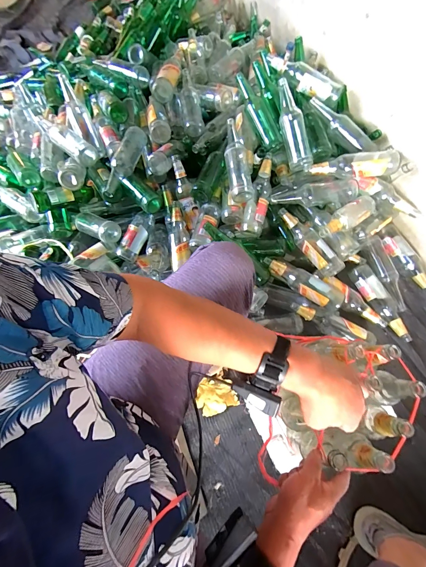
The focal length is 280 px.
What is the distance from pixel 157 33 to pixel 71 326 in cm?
130.6

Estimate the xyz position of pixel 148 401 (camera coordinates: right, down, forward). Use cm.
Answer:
(-10.2, 18.6, 43.5)

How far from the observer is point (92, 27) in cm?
119.4

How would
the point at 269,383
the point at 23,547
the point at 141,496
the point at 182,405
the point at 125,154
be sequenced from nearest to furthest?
1. the point at 23,547
2. the point at 141,496
3. the point at 269,383
4. the point at 182,405
5. the point at 125,154

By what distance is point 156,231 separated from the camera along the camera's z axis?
0.943m

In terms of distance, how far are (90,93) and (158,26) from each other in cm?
37.3

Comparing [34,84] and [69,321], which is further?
[34,84]

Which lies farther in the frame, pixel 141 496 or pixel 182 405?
pixel 182 405

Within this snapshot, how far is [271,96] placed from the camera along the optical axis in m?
0.911

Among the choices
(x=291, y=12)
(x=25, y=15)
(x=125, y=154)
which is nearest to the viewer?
(x=125, y=154)

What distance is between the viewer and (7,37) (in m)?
1.371

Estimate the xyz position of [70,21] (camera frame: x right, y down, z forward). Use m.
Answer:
(-0.804, -1.482, 1.565)

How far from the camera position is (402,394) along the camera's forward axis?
50.9 centimetres

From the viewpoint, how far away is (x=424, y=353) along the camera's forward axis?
868 mm

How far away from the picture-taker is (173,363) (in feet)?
1.469

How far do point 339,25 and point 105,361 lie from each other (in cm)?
125.9

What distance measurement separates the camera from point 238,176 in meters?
0.883

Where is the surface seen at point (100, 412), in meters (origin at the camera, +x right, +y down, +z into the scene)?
(-0.100, 0.114, 0.245)

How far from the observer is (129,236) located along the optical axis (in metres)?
0.880

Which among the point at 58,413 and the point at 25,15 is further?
the point at 25,15

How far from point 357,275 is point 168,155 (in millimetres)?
736

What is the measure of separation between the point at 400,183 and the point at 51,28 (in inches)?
71.17

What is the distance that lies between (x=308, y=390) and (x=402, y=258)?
0.806m
